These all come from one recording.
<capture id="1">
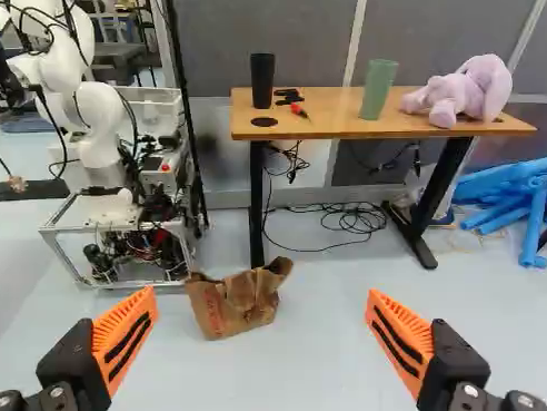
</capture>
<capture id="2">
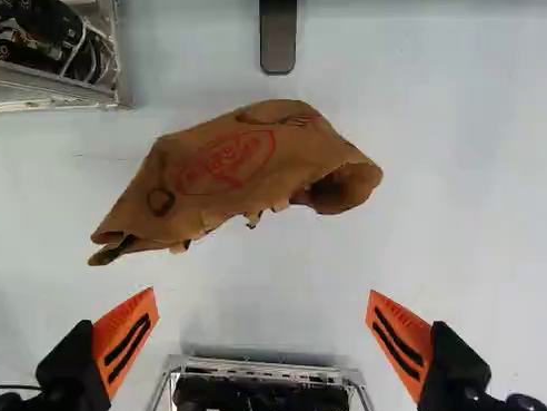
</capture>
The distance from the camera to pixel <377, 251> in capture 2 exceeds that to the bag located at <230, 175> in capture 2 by 27cm.
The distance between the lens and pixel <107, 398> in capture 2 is 11cm.
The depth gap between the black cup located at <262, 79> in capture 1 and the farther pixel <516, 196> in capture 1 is 66cm.
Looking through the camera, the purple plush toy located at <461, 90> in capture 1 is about 94cm away.
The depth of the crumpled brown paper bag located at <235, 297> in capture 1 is 92cm.
